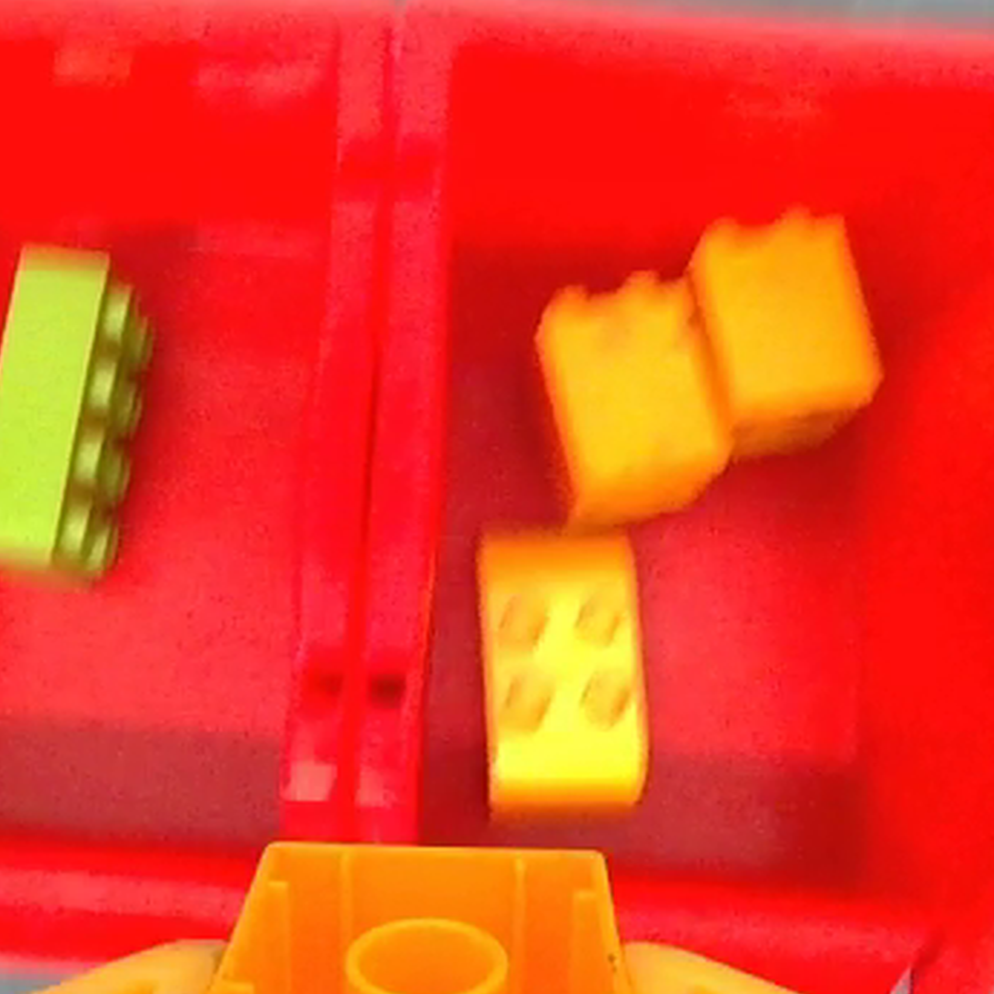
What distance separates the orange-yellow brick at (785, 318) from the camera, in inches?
9
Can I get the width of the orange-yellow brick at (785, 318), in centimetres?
3
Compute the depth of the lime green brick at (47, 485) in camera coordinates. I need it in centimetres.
23
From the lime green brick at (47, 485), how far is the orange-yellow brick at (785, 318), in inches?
6
